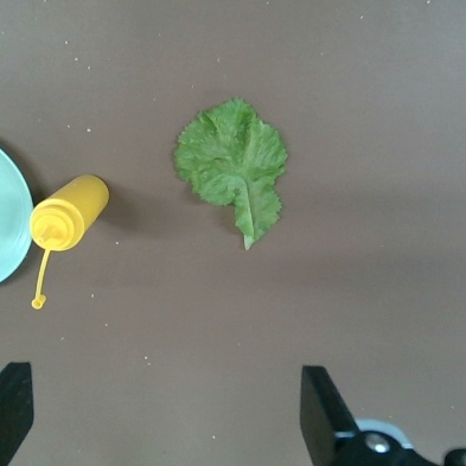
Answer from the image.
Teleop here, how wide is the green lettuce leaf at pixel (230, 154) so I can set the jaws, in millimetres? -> 142
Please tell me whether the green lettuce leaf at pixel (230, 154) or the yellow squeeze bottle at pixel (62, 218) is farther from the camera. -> green lettuce leaf
